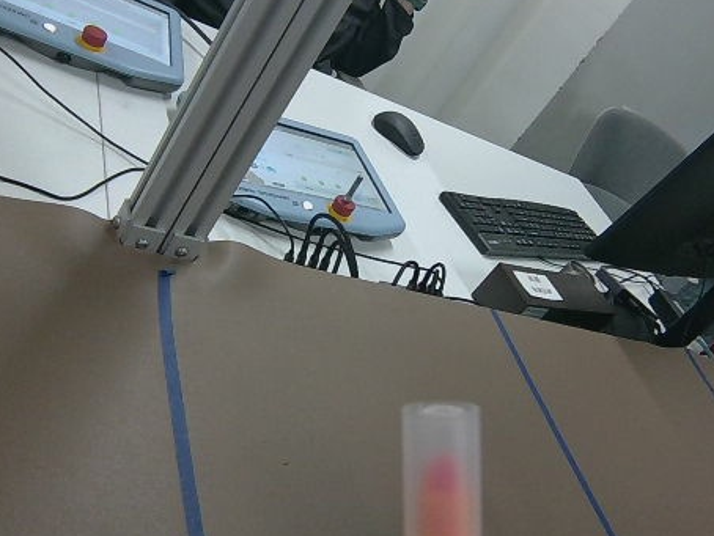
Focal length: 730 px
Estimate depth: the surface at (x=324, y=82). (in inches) about 52.6 in
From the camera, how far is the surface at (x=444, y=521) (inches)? about 6.3 in
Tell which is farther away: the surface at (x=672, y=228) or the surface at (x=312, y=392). the surface at (x=672, y=228)
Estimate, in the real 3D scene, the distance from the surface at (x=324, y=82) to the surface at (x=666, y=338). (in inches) about 29.4 in
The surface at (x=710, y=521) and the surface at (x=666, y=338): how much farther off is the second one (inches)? about 16.5 in
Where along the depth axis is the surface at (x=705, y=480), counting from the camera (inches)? about 32.4 in
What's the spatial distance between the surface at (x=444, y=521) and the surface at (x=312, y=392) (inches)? about 16.8 in
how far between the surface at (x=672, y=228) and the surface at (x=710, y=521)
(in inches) about 17.4 in
